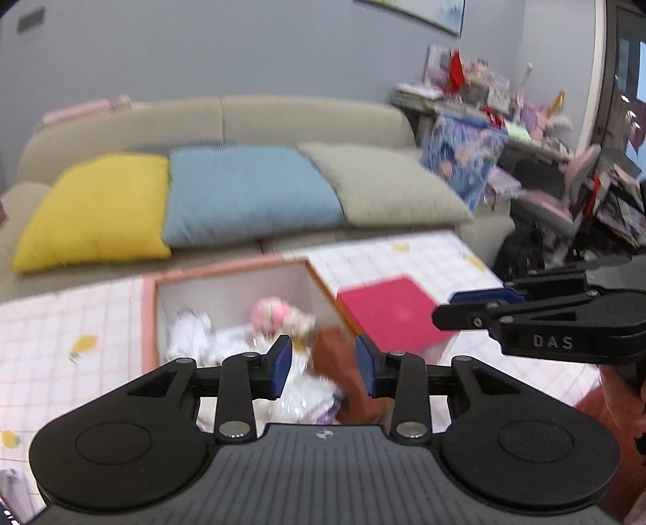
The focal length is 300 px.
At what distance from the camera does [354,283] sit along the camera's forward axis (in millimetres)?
580

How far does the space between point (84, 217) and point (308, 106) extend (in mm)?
1087

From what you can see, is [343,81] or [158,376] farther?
[343,81]

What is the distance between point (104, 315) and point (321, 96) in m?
1.42

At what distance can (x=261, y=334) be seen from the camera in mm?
399

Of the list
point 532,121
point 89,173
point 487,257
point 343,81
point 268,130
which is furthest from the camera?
point 532,121

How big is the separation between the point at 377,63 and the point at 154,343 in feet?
5.61

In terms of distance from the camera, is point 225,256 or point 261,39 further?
point 261,39

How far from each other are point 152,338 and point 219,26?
1404 millimetres

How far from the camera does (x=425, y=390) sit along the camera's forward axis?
76mm

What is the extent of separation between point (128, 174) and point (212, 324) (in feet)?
1.68

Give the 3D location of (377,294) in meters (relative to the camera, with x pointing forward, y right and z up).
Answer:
(0.370, 0.066, -0.030)

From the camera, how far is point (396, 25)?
1.25 metres

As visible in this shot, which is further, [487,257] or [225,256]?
[487,257]

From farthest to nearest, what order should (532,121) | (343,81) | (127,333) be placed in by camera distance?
(532,121) → (343,81) → (127,333)

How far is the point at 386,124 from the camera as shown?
55.39 inches

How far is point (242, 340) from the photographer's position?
1.396 ft

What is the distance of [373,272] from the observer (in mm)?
615

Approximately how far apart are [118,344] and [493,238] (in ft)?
3.88

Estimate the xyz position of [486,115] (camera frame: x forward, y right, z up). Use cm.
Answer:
(116.1, 78.1, 74.4)

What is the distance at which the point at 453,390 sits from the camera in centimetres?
8.7

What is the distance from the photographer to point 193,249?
2.003 ft

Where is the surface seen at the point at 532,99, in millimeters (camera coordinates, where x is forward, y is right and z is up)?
(1628, 1612, 1318)
